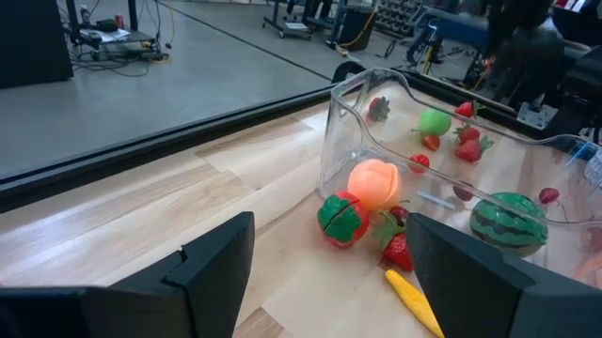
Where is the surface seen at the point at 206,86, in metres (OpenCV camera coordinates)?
(-0.687, -0.606, 2.149)

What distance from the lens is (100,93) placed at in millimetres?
1861

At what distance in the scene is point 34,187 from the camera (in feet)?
0.895

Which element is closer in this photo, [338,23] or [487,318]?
[487,318]

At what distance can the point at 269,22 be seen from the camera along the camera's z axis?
3535 millimetres

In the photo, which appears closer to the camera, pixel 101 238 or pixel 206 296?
pixel 206 296

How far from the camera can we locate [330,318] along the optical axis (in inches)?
9.26

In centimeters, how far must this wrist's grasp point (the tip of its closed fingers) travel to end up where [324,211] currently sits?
16.9

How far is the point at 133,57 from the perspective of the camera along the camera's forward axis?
7.572 feet

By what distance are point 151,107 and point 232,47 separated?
50.65 inches

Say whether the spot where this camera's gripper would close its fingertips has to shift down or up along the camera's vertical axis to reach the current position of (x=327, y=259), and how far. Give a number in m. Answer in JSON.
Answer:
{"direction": "down", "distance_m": 0.061}

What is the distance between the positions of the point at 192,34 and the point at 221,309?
10.806 ft

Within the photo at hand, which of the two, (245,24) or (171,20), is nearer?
(171,20)

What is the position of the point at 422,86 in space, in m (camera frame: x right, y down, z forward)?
(0.338, -0.243, 0.860)

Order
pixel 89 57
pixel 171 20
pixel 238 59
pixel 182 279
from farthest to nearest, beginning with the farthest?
pixel 171 20, pixel 238 59, pixel 89 57, pixel 182 279

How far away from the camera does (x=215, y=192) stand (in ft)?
1.076

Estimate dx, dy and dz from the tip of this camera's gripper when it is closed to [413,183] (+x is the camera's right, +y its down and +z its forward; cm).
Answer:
(8.7, -0.9, 15.9)

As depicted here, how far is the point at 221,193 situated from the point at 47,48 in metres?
2.175

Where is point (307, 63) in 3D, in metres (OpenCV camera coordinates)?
(0.033, -1.026, 2.856)

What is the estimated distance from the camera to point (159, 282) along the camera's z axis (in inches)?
2.32

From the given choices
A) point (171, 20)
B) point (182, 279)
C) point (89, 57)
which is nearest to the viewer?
point (182, 279)

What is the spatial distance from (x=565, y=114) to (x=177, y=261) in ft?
2.628

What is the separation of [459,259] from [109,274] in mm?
251

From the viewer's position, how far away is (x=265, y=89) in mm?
2270

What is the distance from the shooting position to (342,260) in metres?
0.281

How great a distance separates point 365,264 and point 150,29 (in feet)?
10.523

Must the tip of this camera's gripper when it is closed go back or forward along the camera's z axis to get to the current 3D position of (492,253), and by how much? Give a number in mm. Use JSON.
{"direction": "back", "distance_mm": 36}
